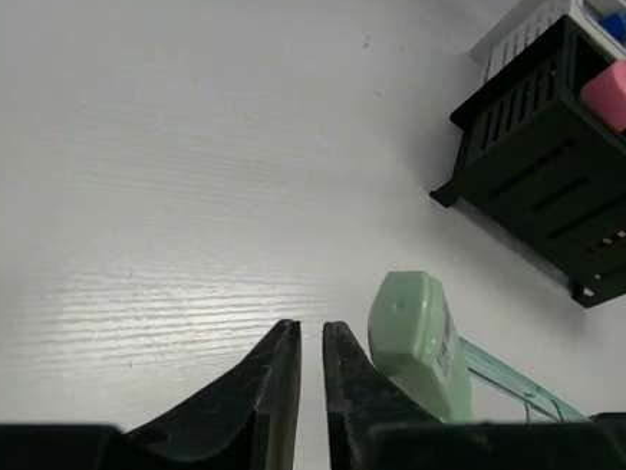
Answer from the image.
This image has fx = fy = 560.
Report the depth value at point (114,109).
340 mm.

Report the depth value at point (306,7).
478 mm.

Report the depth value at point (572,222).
426 mm.

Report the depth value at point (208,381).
295 mm.

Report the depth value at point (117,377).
273 mm.

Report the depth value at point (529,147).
387 mm.

